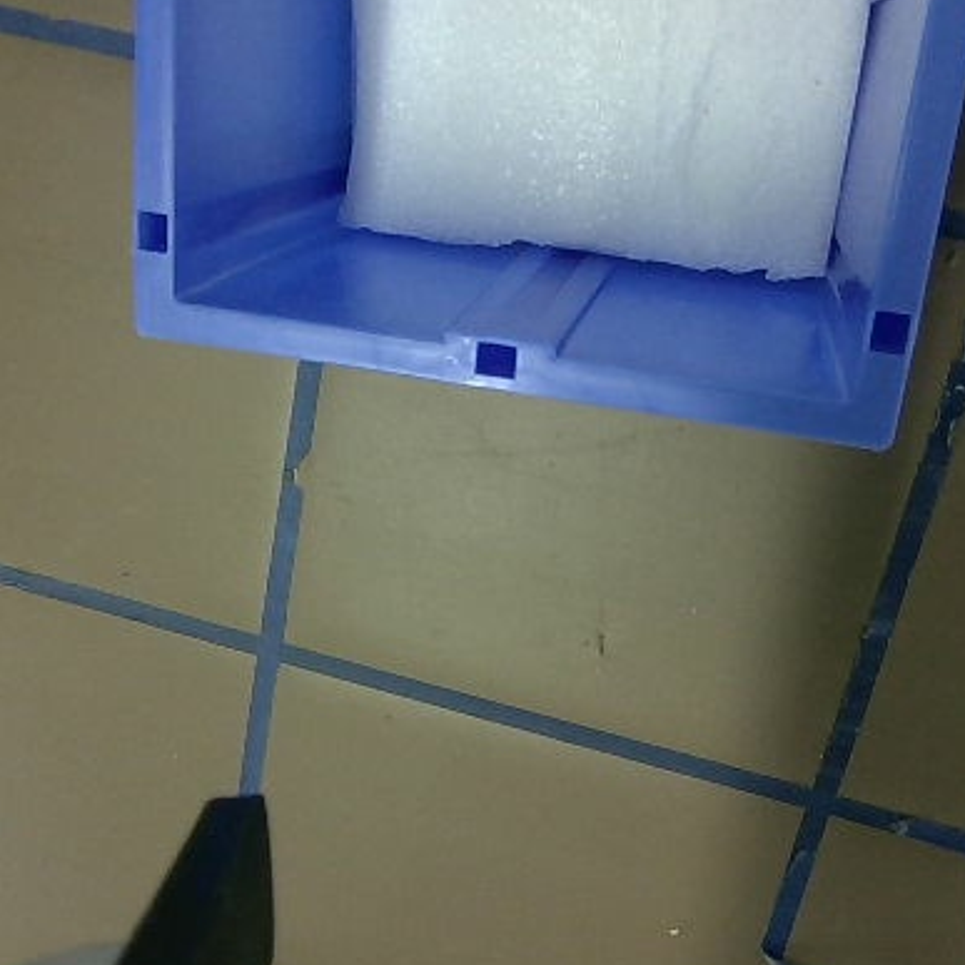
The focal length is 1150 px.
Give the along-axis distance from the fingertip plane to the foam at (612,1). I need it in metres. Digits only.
0.226
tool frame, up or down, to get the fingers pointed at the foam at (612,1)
up
